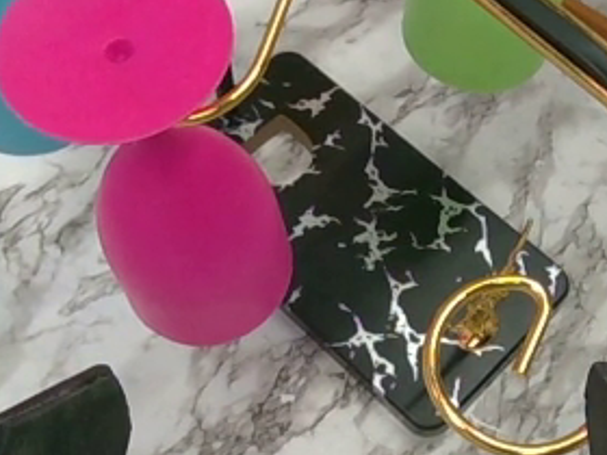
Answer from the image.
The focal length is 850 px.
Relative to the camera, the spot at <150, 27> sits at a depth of 28.3 centimetres.
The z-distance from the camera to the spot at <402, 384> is 49.5 centimetres.
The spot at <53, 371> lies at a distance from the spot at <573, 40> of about 37.7 centimetres.
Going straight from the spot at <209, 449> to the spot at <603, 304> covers 26.4 centimetres.
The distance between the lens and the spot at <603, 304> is 53.2 centimetres.
